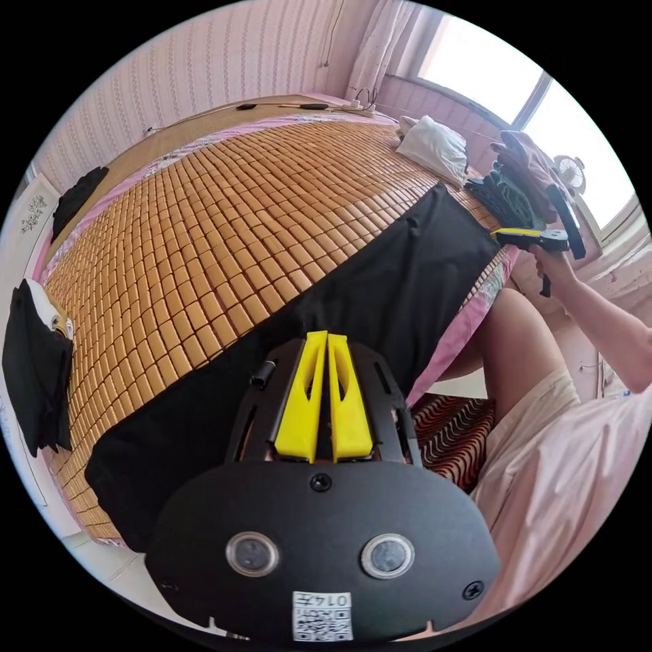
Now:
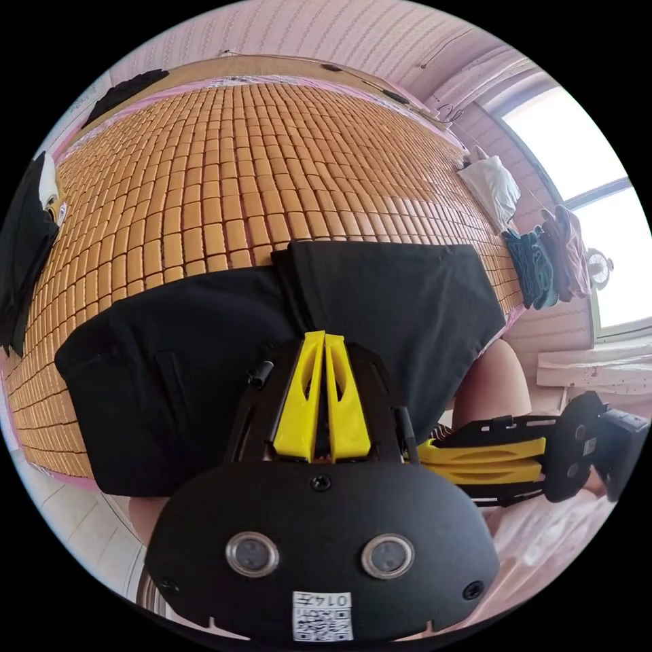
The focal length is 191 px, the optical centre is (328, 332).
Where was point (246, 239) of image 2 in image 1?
[220, 306]
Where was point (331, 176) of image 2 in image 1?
[274, 219]
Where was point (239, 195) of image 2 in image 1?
[203, 271]
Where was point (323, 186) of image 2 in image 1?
[268, 232]
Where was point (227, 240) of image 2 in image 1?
[206, 312]
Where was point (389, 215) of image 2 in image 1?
[336, 229]
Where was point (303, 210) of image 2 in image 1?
[257, 262]
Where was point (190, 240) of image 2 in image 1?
[179, 323]
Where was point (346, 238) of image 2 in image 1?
[301, 270]
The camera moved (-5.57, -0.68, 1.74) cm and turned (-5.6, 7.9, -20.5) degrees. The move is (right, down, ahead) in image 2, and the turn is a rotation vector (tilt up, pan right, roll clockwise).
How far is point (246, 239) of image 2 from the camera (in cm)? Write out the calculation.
Same point in image 1: (220, 306)
Lens distortion: too large to triangulate
Depth ≈ 17.6 cm
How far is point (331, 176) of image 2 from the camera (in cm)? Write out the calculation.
Same point in image 1: (274, 219)
Lens distortion: too large to triangulate
Depth ≈ 23.3 cm
